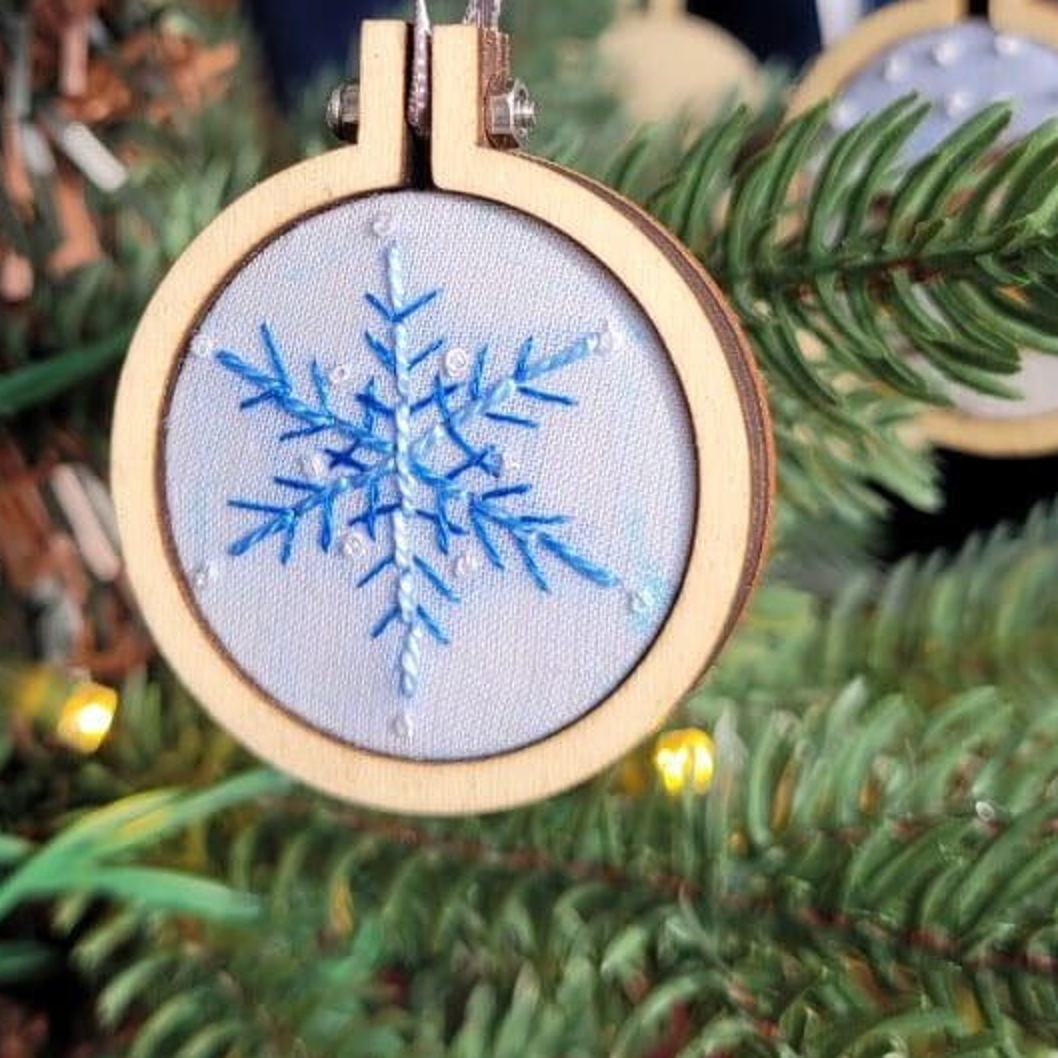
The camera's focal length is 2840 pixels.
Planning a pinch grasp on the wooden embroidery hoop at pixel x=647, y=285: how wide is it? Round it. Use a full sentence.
From the image, the width of the wooden embroidery hoop at pixel x=647, y=285 is estimated at 5 cm.

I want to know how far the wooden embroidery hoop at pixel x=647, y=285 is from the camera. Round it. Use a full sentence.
Along the camera's viewing axis, the wooden embroidery hoop at pixel x=647, y=285 is 20 cm out.

